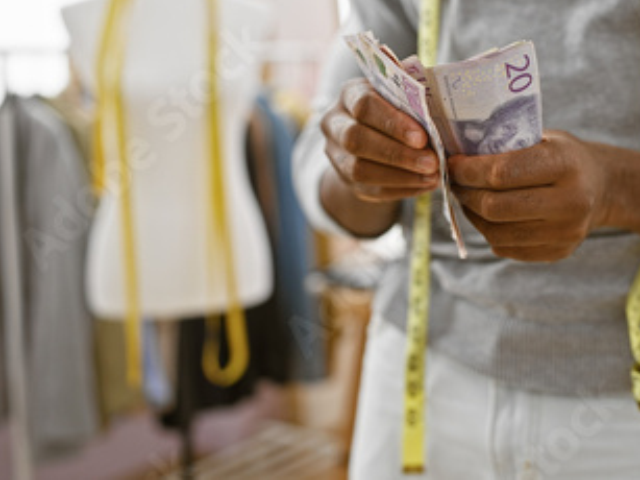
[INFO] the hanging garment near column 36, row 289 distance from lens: 2.8 m
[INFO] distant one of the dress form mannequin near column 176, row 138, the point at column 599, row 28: The dress form mannequin near column 176, row 138
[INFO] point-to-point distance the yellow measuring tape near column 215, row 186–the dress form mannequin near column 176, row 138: 0.1 m
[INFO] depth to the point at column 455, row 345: 1.4 m
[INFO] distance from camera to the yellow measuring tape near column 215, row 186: 2.4 m
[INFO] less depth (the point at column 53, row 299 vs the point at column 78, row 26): The point at column 78, row 26
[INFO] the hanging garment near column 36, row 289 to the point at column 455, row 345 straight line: 1.6 m
